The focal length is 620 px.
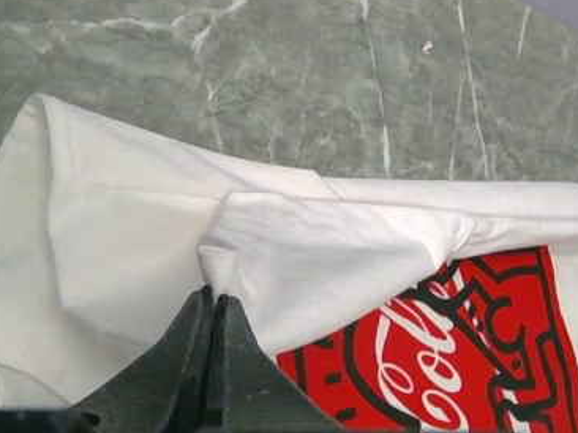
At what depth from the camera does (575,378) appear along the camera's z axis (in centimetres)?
46.6

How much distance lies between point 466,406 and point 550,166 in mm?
224

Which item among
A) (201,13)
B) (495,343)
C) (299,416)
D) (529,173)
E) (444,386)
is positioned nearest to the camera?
(299,416)

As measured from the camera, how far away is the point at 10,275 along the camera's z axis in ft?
0.865

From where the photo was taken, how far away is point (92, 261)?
0.278 meters

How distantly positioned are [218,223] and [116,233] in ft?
0.168

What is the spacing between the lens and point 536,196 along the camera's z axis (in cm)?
46.4

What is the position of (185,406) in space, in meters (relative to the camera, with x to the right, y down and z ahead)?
(-0.014, 0.025, 0.081)

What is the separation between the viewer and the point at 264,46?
384mm

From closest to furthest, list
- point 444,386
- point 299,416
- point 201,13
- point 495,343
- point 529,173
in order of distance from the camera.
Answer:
point 299,416 → point 201,13 → point 444,386 → point 495,343 → point 529,173

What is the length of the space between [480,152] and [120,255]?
0.299 metres

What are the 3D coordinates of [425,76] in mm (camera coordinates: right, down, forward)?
(99, -102, 462)

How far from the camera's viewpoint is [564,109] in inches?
21.76

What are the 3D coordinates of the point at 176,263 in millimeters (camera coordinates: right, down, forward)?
(-54, 22, 294)

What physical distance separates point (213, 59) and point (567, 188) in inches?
11.69

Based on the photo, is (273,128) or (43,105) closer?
(43,105)

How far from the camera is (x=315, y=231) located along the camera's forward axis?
1.068ft

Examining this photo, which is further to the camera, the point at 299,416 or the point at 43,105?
the point at 43,105

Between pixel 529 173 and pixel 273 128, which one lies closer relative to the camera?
pixel 273 128

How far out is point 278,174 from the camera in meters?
0.347

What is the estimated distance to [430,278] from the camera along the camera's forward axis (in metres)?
0.410

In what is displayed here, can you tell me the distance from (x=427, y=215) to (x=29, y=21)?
24.0 centimetres

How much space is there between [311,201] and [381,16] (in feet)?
0.598
